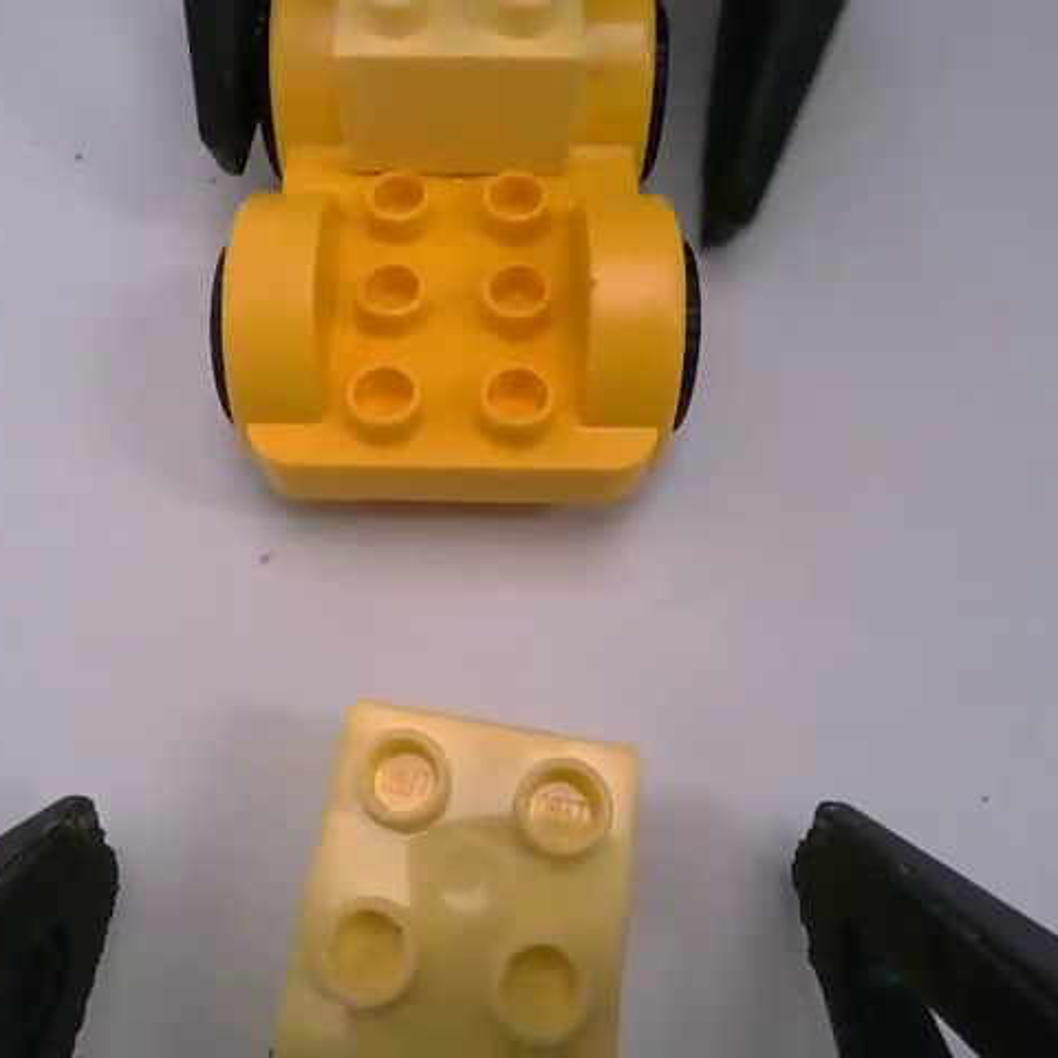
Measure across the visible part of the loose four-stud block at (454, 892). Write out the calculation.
Real span ≈ 3.2 cm
Opposite edges: (309, 878), (629, 910)
Span in the image = √((629 − 309)² + (910 − 878)²) = 322 px
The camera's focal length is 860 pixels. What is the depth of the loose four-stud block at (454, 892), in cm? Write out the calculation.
Depth = focal length × real span / span in the image = 860 × 3.2 / 322 = 8.5 cm
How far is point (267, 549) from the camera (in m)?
0.123
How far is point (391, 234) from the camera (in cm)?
11.7
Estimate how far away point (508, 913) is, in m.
0.084
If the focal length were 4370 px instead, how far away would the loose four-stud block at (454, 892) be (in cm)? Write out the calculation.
Depth = focal length × real span / span in the image = 4370 × 3.2 / 322 = 43.4 cm
